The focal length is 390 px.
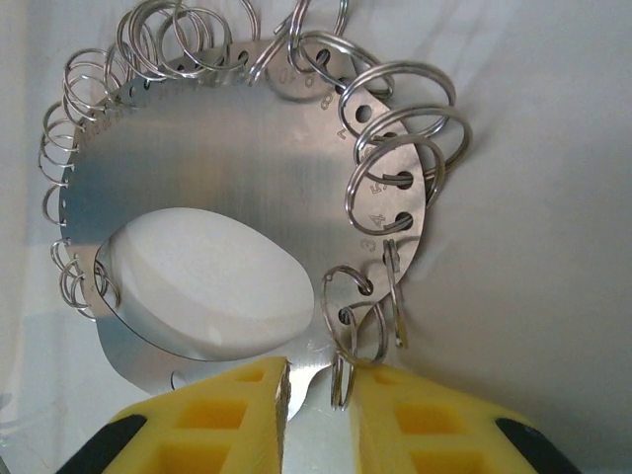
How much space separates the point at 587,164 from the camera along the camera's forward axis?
0.224 feet

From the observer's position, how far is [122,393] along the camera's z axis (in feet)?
0.579

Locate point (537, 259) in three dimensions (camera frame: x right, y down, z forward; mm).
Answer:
(43, 4, 74)

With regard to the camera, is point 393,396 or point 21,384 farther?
point 21,384

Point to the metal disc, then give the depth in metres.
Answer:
[197,168], 0.125 metres

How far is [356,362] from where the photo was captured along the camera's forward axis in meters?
0.086

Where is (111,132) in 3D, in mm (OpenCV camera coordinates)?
(-79, -41, 151)

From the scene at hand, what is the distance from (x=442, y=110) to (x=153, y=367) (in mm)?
136

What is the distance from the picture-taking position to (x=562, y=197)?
71 mm

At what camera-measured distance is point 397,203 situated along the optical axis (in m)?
0.085

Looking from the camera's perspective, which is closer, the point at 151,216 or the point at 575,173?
the point at 575,173

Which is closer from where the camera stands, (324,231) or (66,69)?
(324,231)

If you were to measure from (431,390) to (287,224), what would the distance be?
55 millimetres

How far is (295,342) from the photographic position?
0.108 m

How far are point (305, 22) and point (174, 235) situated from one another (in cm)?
8.4

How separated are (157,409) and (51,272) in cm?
19.3

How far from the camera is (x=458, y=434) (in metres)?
0.062

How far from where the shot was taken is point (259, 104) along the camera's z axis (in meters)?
0.107
